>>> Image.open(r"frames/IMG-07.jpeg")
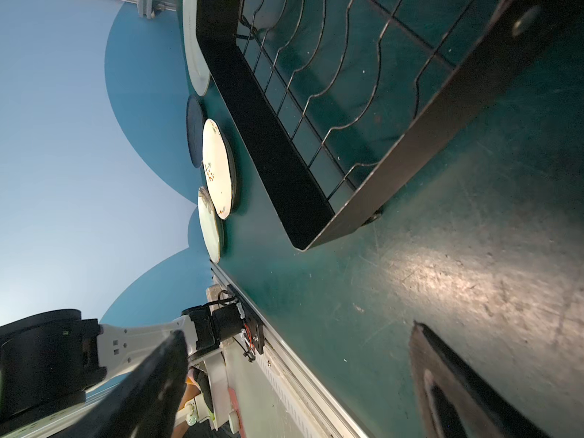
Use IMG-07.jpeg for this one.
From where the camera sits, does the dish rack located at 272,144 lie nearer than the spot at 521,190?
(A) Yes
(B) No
B
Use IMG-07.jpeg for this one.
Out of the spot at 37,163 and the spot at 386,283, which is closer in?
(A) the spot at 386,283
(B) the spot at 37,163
A
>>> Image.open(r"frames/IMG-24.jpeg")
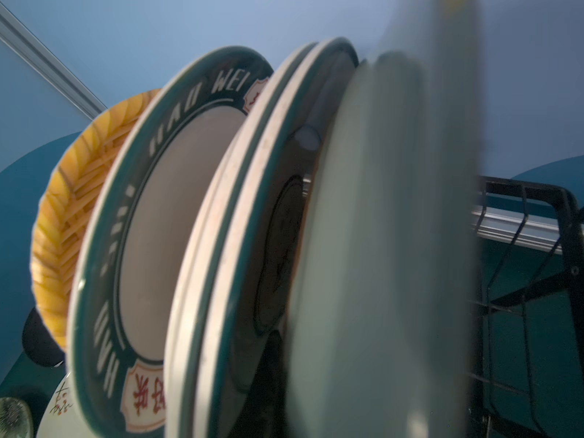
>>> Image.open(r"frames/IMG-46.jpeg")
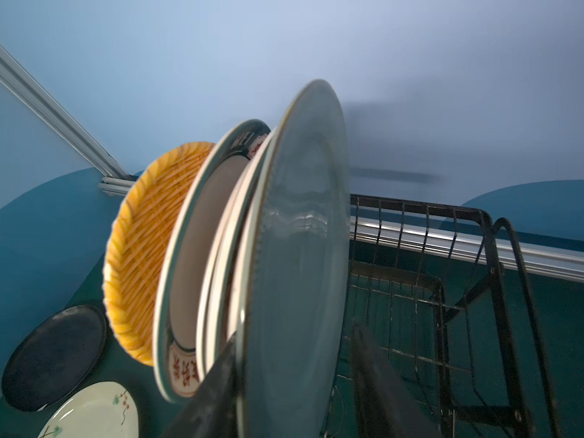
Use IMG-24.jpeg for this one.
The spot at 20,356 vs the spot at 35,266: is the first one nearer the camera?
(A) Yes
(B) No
B
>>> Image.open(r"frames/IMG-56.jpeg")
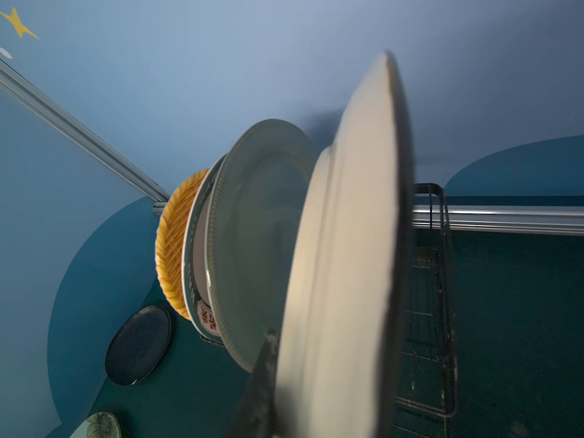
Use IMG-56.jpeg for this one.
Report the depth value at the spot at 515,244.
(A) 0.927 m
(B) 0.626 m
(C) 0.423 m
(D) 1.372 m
C
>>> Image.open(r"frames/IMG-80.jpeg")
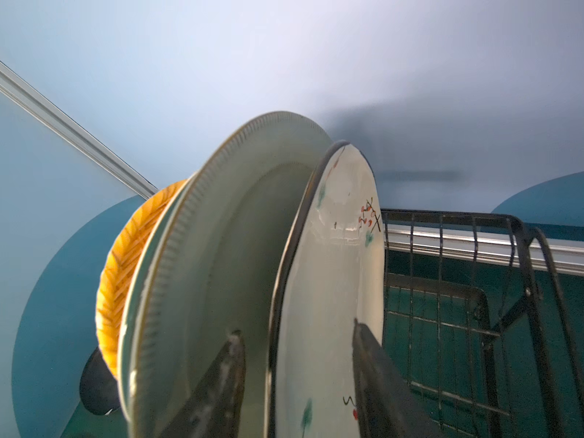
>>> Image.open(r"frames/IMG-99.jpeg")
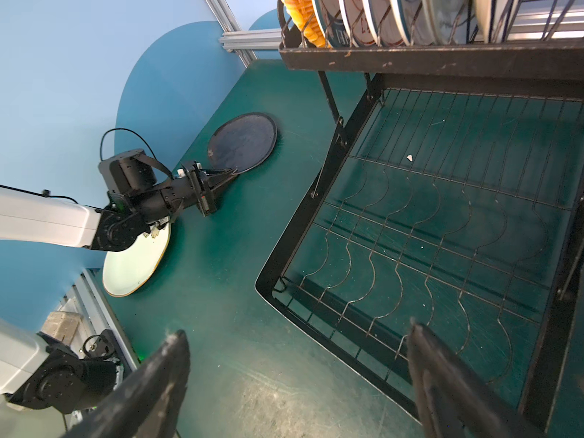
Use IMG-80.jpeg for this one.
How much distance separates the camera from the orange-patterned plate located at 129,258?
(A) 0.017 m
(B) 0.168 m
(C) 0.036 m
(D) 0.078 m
B
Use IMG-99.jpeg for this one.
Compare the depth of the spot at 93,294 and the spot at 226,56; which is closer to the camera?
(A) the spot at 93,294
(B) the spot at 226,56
A
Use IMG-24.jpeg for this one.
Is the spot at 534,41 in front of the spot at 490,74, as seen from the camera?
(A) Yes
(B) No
A
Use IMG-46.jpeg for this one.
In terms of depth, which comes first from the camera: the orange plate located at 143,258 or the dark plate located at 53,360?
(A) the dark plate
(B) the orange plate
B
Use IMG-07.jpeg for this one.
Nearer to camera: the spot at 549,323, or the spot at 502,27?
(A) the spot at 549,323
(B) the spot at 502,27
B
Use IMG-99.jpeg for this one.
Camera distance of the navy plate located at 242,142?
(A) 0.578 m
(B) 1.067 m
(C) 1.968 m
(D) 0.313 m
A
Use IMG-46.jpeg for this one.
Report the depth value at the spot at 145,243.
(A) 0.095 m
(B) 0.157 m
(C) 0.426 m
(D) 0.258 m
B
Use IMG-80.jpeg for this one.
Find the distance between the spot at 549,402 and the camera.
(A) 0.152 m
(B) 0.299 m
A
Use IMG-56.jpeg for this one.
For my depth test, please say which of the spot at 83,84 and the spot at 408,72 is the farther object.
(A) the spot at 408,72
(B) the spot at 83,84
B
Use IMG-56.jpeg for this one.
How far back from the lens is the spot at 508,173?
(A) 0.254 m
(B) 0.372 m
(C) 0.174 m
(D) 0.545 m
B
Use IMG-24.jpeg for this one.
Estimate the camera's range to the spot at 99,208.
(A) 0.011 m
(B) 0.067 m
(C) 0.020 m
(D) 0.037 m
B
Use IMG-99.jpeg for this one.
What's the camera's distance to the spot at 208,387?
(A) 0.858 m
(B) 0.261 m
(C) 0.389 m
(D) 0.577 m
C
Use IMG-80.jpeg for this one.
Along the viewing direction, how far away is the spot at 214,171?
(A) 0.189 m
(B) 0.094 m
B
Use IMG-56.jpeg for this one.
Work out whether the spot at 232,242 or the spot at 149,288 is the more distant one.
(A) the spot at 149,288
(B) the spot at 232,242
A
